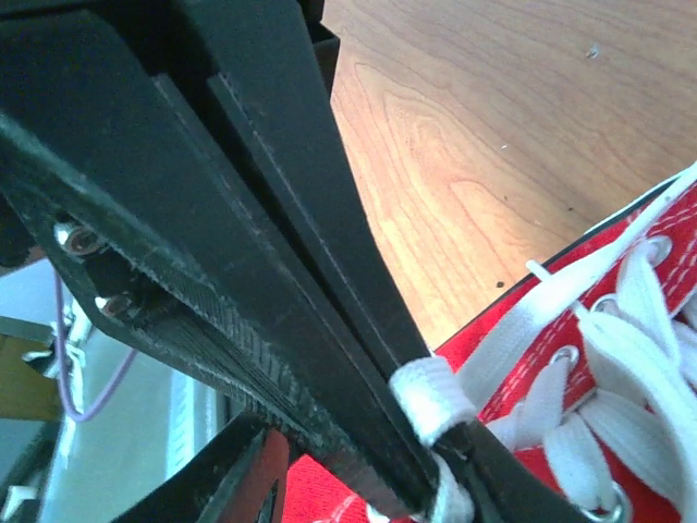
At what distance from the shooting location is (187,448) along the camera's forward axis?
1.018 ft

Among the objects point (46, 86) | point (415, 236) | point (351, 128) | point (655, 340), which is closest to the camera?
point (46, 86)

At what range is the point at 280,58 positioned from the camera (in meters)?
0.063

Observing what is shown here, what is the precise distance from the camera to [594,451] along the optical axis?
0.084 m

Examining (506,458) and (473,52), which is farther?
(473,52)

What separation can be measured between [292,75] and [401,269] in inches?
6.24

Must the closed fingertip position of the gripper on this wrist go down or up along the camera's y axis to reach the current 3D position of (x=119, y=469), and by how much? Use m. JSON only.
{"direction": "down", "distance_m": 0.162}

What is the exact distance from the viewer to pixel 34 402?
2.680 m

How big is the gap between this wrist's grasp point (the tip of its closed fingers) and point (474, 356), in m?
0.031

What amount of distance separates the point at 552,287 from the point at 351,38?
32.8 cm

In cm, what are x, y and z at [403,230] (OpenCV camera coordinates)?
(2.8, -1.6, 22.3)

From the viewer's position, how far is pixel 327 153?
6.2 centimetres

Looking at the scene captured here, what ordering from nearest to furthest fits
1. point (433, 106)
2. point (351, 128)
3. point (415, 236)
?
1. point (415, 236)
2. point (433, 106)
3. point (351, 128)

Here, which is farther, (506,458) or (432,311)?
(432,311)

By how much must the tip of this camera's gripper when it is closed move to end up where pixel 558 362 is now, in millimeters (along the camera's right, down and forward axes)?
(52, -8, 12)

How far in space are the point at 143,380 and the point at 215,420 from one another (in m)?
0.182

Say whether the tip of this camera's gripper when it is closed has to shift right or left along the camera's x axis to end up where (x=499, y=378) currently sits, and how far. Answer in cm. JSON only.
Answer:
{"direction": "right", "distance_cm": 3.3}

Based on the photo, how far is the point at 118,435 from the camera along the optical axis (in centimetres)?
43.4

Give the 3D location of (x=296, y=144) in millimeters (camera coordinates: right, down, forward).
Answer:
(-7, -16, 60)

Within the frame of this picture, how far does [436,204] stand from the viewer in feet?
0.698

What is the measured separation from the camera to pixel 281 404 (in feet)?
0.199

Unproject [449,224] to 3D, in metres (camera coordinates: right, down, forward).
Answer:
(0.047, -0.017, 0.201)

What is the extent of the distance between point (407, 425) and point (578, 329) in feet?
0.225

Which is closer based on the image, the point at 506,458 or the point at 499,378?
the point at 506,458

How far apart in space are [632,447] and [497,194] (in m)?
0.125

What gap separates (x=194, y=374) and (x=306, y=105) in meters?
0.054

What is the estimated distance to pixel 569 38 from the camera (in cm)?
18.7
